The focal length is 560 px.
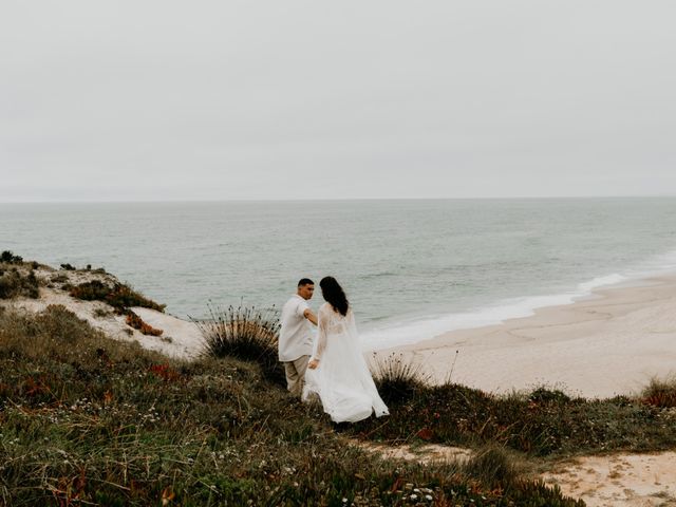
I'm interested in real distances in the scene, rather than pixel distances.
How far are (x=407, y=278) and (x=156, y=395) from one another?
34.8m

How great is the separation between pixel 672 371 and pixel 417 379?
7.37m

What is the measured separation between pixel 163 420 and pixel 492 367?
12.0 metres

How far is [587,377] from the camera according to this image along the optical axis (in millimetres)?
14219

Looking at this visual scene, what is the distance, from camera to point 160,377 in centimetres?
762

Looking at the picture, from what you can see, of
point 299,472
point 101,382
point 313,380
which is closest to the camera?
point 299,472

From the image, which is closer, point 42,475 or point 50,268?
point 42,475

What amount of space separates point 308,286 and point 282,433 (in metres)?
3.21

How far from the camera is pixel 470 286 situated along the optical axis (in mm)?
36594

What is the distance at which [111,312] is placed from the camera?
50.6 feet

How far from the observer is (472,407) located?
27.1 feet

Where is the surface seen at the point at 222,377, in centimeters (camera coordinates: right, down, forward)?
(-172, 185, 838)

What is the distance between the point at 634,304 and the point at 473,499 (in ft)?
87.0

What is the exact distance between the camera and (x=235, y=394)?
7422 millimetres

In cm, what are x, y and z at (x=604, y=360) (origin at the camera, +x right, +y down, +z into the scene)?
(746, 300, 1576)

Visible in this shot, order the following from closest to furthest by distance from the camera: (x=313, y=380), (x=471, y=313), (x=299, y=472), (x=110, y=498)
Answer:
(x=110, y=498) < (x=299, y=472) < (x=313, y=380) < (x=471, y=313)

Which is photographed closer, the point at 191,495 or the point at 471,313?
the point at 191,495

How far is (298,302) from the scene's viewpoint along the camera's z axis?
908cm

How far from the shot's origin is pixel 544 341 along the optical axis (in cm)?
1981

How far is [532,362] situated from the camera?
16.3m

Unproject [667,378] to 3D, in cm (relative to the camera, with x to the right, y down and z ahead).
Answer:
(673, 256, 1152)

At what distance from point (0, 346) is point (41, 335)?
196cm

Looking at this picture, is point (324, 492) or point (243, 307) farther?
point (243, 307)
